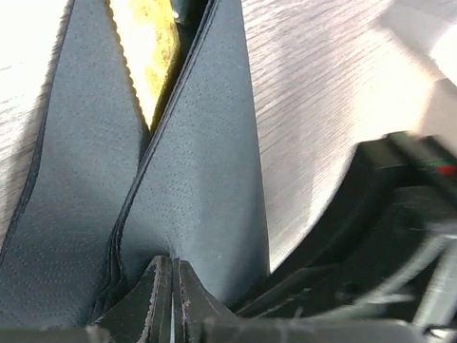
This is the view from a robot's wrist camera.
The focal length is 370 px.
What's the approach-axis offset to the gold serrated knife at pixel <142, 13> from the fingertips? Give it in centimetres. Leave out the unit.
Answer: 2.7
